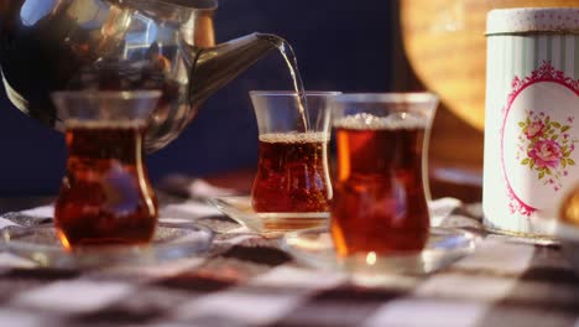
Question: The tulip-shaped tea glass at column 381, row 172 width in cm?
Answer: Roughly 4.8 centimeters

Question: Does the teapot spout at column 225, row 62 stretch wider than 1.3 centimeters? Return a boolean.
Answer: True

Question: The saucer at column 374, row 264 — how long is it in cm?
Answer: Roughly 10.1 centimeters

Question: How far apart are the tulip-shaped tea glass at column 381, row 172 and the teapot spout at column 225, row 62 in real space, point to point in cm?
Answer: Roughly 23.0 centimeters

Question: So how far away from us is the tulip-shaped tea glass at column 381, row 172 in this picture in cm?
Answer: Roughly 72.7 centimeters

